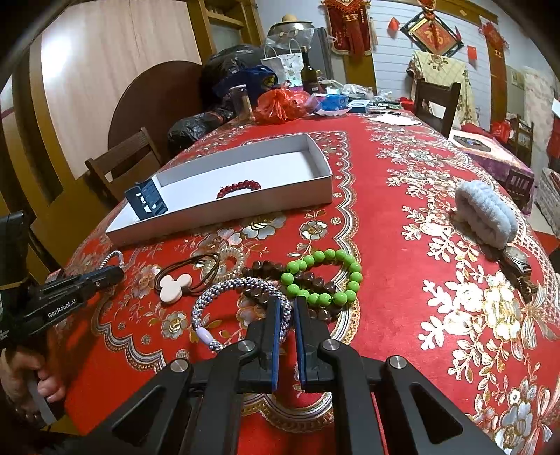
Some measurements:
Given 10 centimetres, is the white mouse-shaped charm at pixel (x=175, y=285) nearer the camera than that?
No.
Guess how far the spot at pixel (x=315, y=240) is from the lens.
Around 20.0 centimetres.
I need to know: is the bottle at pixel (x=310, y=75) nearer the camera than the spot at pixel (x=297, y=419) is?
No.
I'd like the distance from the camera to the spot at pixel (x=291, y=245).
Around 20.2 centimetres.
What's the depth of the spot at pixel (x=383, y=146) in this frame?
Around 35.7 centimetres.
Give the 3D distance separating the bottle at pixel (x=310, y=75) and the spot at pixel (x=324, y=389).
Around 109.6 centimetres.
